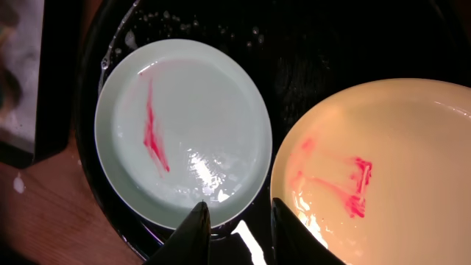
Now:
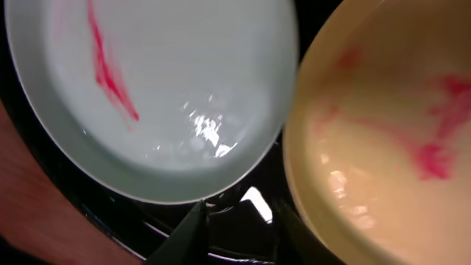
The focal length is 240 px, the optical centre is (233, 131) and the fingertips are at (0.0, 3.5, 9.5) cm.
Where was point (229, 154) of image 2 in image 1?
[228, 199]
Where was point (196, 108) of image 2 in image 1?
[209, 168]
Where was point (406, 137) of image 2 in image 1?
[340, 191]
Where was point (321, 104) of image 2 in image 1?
[292, 170]
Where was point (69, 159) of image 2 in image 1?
[116, 193]
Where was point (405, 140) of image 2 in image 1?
[339, 193]
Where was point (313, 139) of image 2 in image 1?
[287, 190]
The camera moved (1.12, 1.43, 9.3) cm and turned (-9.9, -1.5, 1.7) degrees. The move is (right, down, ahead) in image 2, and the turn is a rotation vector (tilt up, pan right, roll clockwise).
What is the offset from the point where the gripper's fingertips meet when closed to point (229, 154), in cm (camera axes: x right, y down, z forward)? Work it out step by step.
Same point in image 1: (228, 199)
Lens distortion: small, but there's too little parallax to triangulate reliably
Depth ~ 15.6 cm
Right of the camera = (x - centre x) * depth / focal length = (229 - 233) * 15.6 / 240 = -0.3 cm
Down from the camera = (y - centre y) * depth / focal length = (154 - 131) * 15.6 / 240 = 1.5 cm
From the fingertips = (right, down, depth) - fingertips = (-0.3, 1.5, 15.6) - (0.0, 3.5, 9.5) = (-0.3, -2.0, 6.1) cm
Between the fingers? no
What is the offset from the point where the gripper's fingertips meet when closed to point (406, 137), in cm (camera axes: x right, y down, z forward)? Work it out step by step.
Same point in image 1: (340, 191)
Lens distortion: small
Corrected for the turn = (340, 191) rotated by (9.9, 1.5, -1.7) degrees = (346, 146)
Shift in x = 346 - 406 = -60 px
Pixels from centre = 346 - 233 = 113 px
Depth = (focal length * move right - pixels from centre * move ahead) / shift = (240 * 1.12 - 113 * 9.3) / (-60) = (268.8 - 1050.9) / (-60) = -782.1 / (-60) = 13.0 cm
Right of the camera = (x - centre x) * depth / focal length = (406 - 233) * 13.0 / 240 = 9.4 cm
Down from the camera = (y - centre y) * depth / focal length = (137 - 131) * 13.0 / 240 = 0.3 cm
From the fingertips = (right, down, depth) - fingertips = (9.4, 0.3, 13.0) - (0.0, 3.5, 9.5) = (9.4, -3.2, 3.5) cm
Between the fingers? no
